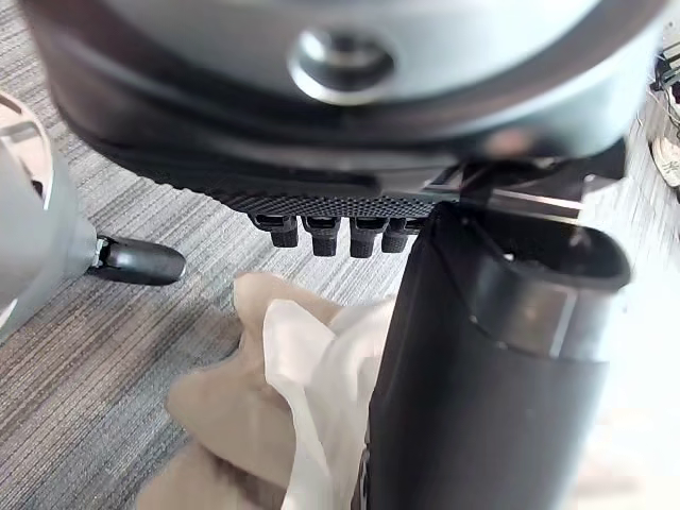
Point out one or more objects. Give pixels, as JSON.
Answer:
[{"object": "tan bed skirt", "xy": [214, 415]}]

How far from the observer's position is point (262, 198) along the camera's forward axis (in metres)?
0.076

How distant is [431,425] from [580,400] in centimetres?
2.2

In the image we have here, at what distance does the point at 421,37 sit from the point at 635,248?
159.5 cm

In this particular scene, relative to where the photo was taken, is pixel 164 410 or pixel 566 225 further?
pixel 164 410

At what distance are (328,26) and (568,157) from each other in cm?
4.1

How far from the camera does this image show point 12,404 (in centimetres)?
43.5

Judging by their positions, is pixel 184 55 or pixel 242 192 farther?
pixel 242 192

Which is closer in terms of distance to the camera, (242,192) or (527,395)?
(527,395)

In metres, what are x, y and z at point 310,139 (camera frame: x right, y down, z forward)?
(-0.007, -0.021, 0.050)

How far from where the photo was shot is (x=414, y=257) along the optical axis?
0.065m

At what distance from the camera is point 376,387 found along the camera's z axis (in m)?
0.072

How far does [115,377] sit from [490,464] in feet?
1.988

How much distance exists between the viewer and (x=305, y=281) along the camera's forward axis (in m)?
0.641

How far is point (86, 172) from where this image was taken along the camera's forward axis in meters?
0.495

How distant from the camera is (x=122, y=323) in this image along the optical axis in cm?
50.0

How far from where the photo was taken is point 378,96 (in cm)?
4.4

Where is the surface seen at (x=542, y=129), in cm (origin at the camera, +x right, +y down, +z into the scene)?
(2.7, -2.1, 4.6)
